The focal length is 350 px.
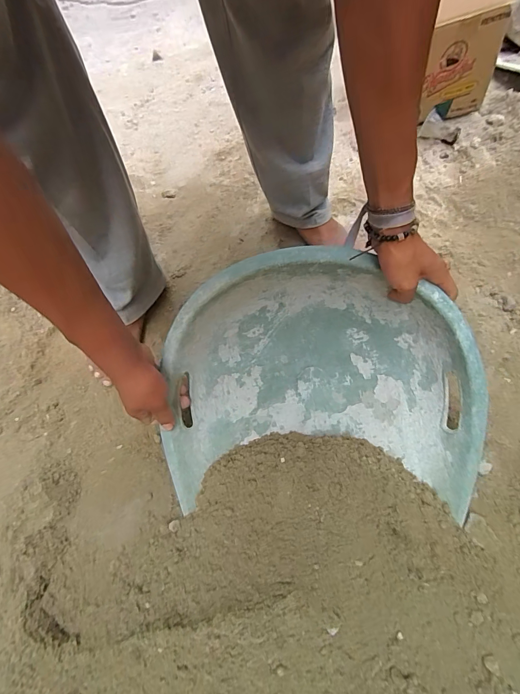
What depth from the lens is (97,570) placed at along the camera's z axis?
0.469m

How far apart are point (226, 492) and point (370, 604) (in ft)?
0.689

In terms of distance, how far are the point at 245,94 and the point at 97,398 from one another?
0.553m

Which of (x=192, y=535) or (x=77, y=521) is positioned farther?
(x=77, y=521)

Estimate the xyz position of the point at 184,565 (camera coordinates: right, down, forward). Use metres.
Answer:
(-0.094, 0.270, 0.438)

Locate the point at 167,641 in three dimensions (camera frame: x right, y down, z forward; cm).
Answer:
(-9.8, 31.2, 37.3)

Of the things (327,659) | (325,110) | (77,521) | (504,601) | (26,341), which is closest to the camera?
(327,659)

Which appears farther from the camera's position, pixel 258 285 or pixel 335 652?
pixel 258 285

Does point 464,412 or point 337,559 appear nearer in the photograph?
point 337,559

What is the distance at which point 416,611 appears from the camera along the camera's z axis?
0.414 m

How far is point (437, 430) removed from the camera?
1.661 ft

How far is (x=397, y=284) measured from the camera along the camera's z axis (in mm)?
411

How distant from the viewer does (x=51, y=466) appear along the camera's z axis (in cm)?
53.8

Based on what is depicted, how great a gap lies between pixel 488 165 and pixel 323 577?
3.082ft

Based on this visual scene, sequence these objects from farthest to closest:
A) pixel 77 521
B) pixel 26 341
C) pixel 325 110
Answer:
pixel 26 341 > pixel 325 110 > pixel 77 521

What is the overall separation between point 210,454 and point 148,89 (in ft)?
3.892

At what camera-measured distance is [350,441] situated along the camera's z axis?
1.688ft

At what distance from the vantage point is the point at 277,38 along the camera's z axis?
1.413ft

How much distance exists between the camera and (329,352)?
0.586 metres

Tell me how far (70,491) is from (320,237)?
615mm

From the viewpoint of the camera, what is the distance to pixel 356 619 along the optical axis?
390 mm

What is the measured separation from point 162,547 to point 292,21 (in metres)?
0.668

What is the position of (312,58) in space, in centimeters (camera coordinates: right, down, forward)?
(6.7, -36.7, 45.0)
